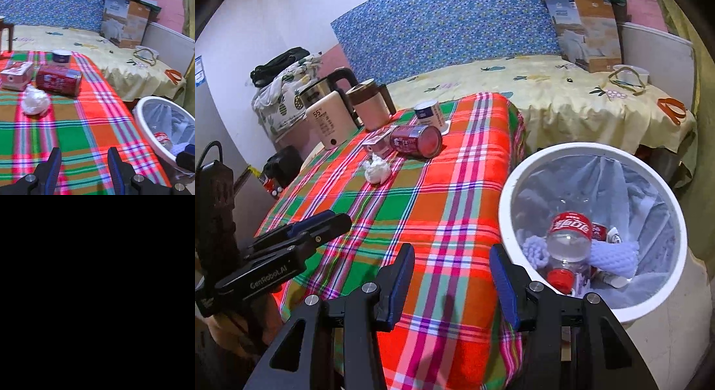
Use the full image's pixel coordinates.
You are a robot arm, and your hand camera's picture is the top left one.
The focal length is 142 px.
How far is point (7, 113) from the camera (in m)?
0.207
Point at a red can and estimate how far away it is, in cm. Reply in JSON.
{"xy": [58, 80], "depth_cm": 25.0}
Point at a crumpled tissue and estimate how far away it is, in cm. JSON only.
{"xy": [35, 103], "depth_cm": 20.1}
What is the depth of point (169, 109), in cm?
37.5
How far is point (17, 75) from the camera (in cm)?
23.7
